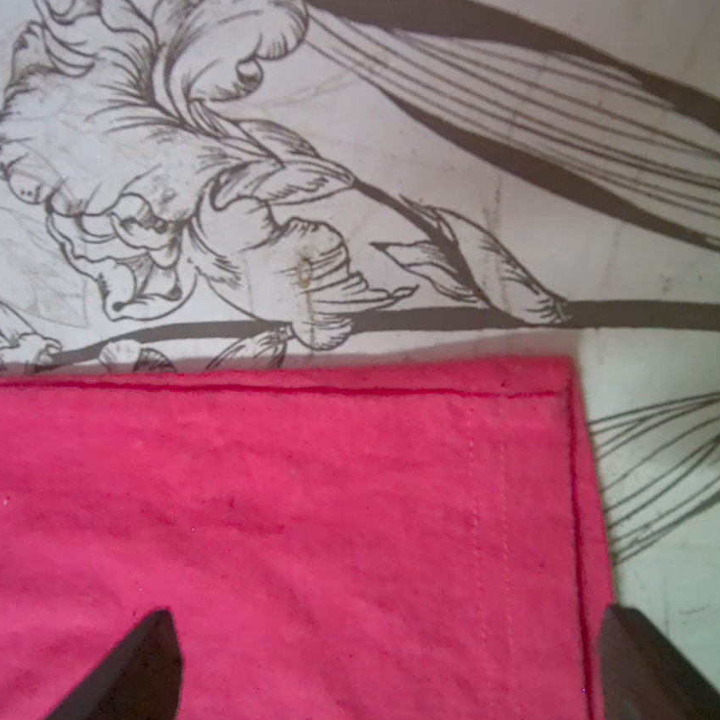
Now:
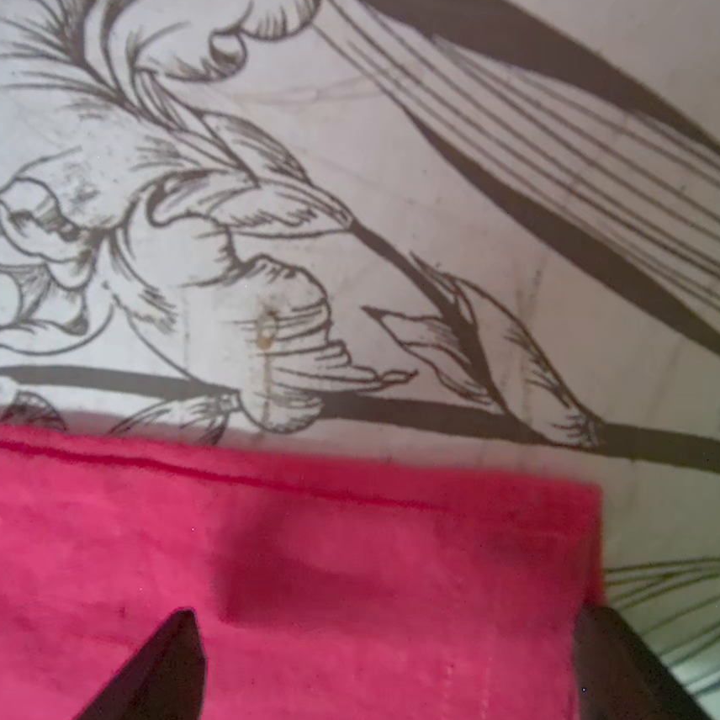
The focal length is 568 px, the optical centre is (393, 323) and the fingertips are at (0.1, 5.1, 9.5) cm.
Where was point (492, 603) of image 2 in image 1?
[500, 462]
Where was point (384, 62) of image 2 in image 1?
[360, 56]
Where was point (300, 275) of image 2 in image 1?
[322, 227]
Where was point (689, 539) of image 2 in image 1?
[654, 386]
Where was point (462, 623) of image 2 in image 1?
[479, 481]
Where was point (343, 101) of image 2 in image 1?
[335, 91]
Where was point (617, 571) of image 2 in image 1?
[599, 421]
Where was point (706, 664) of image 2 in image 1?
[687, 490]
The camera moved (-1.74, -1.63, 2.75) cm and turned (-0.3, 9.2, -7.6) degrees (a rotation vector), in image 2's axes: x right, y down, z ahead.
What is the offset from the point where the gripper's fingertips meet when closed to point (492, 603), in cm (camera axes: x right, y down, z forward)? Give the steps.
Same point in image 1: (500, 462)
Lens distortion: small
Without the rotation = (500, 462) rotated by (0.3, -9.2, 7.6) degrees = (389, 464)
Shift in y = 464 − 603 = -139 px
Pixels from centre = 464 − 323 = 141 px
Depth = (focal length × move down − pixels from centre × move ahead) / shift = (568 × (-1.63) − 141 × 2.75) / (-139) = (-925.84 − 387.75) / (-139) = -1313.59 / (-139) = 9.5 cm
Right of the camera ≈ 1.6 cm
Down from the camera ≈ 4.3 cm
From the fingertips = (right, down, depth) − fingertips = (1.6, 4.3, 9.5) − (0.1, 5.1, 9.5) = (1.5, -0.8, 0.0) cm
Would the fingertips close on that exact spot? yes
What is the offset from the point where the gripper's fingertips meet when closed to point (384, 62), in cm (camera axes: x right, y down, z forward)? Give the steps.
Same point in image 1: (360, 56)
Lens distortion: small
Without the rotation = (360, 56) rotated by (0.3, -9.2, 7.6) degrees = (304, 39)
Shift in x = 304 − 384 = -80 px
Pixels from centre = 304 − 393 = -89 px
Depth = (focal length × move right − pixels from centre × move ahead) / shift = (568 × (-1.74) − (-89) × 2.75) / (-80) = (-988.32 − (-244.75)) / (-80) = -743.57 / (-80) = 9.3 cm
Right of the camera ≈ -0.1 cm
Down from the camera ≈ -4.0 cm
From the fingertips = (right, down, depth) − fingertips = (-0.1, -4.0, 9.3) − (0.1, 5.1, 9.5) = (-0.2, -9.1, -0.2) cm
Would the fingertips close on that exact spot? no
